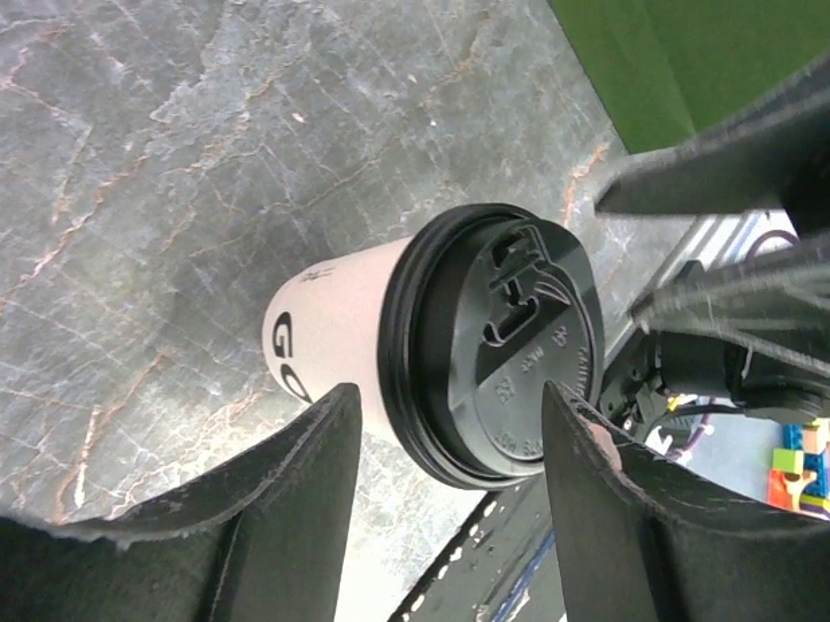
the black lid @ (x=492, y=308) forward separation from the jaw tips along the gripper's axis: 2.5 cm
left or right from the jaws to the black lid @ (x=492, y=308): Right
